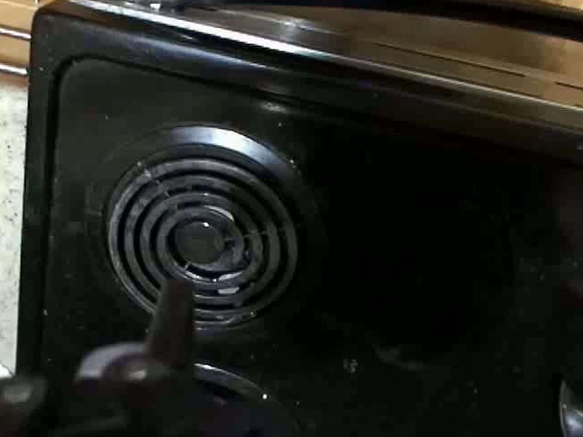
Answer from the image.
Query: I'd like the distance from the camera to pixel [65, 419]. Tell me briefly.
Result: The depth of pixel [65, 419] is 10.7 cm.
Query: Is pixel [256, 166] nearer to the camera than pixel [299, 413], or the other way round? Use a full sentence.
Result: Of pixel [299, 413] and pixel [256, 166], the shallower in depth is pixel [256, 166].
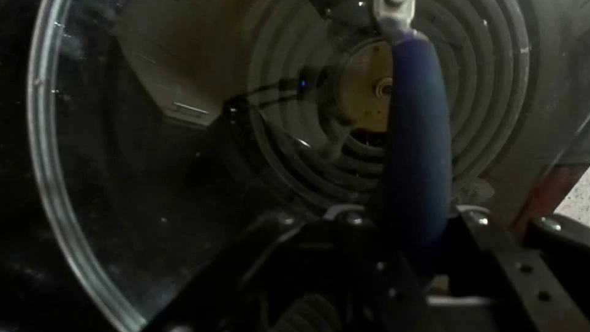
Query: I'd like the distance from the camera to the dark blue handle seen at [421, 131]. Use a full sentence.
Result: The depth of the dark blue handle seen at [421, 131] is 11.4 cm.
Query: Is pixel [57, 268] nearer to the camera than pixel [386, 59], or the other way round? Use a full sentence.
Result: Of pixel [386, 59] and pixel [57, 268], the shallower in depth is pixel [386, 59].
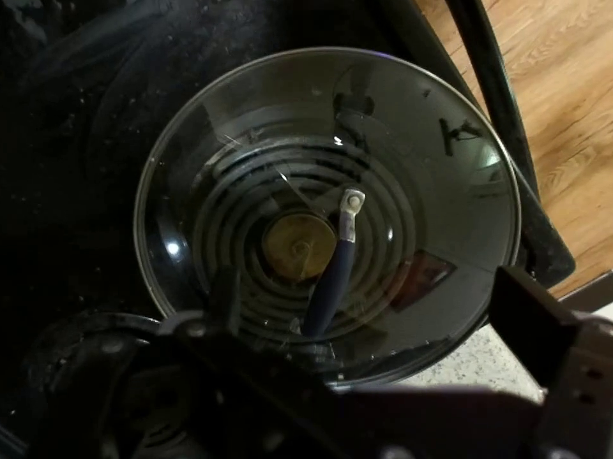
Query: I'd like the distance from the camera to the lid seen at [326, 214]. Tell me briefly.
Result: The depth of the lid seen at [326, 214] is 38.1 cm.
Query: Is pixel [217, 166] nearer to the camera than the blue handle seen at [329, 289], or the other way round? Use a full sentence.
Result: Of the blue handle seen at [329, 289] and pixel [217, 166], the shallower in depth is the blue handle seen at [329, 289].
